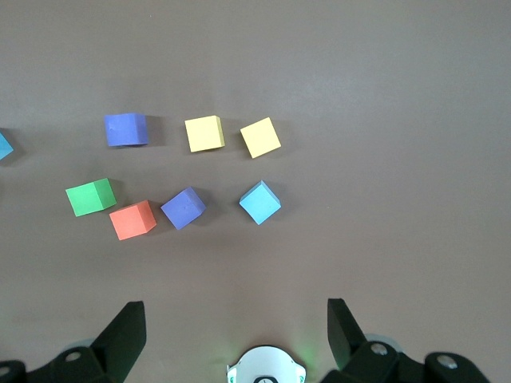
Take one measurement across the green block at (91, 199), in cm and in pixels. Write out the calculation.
Real size ≈ 5.8 cm
Edge pixels: (87, 184), (95, 211)
Size in pixels = √((95 − 87)² + (211 − 184)²) = 28 px
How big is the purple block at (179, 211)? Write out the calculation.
Real size ≈ 7.3 cm
Edge pixels: (169, 219), (198, 197)
Size in pixels = √((198 − 169)² + (219 − 197)²) = 36 px
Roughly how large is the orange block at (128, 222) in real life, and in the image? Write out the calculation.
Real size ≈ 8.2 cm
Edge pixels: (114, 228), (153, 213)
Size in pixels = √((153 − 114)² + (228 − 213)²) = 42 px
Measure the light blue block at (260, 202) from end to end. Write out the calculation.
Real size ≈ 6.7 cm
Edge pixels: (249, 190), (271, 215)
Size in pixels = √((271 − 249)² + (215 − 190)²) = 33 px
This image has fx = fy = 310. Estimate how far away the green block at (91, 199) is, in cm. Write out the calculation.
Depth = focal length × real size ÷ size in pixels = 310 × 5.8 ÷ 28 = 64.2 cm
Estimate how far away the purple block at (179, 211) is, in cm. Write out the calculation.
Depth = focal length × real size ÷ size in pixels = 310 × 7.3 ÷ 36 = 62.9 cm
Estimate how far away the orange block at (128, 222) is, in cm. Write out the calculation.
Depth = focal length × real size ÷ size in pixels = 310 × 8.2 ÷ 42 = 60.5 cm
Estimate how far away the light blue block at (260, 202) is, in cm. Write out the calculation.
Depth = focal length × real size ÷ size in pixels = 310 × 6.7 ÷ 33 = 62.9 cm
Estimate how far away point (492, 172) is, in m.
0.654
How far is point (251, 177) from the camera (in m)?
0.668
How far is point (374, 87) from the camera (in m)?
0.629
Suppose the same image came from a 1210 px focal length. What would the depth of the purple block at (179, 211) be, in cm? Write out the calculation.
Depth = focal length × real size ÷ size in pixels = 1210 × 7.3 ÷ 36 = 245.4 cm
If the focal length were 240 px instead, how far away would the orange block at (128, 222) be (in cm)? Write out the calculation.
Depth = focal length × real size ÷ size in pixels = 240 × 8.2 ÷ 42 = 46.9 cm
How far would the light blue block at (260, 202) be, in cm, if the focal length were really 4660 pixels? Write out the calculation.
Depth = focal length × real size ÷ size in pixels = 4660 × 6.7 ÷ 33 = 946.1 cm
